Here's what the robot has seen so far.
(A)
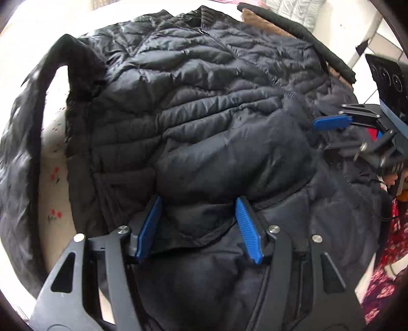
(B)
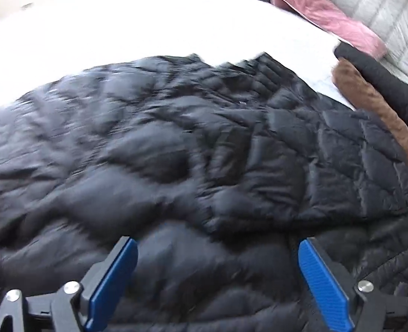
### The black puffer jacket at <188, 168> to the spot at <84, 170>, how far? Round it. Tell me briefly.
About 4 inches.

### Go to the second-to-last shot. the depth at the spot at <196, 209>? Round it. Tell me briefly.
It's 5 inches away.

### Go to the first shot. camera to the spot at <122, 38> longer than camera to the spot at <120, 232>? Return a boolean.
True

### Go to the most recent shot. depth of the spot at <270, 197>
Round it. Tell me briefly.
Somewhere near 7 inches.

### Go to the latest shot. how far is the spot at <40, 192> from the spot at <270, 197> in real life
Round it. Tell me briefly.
Close to 8 inches.

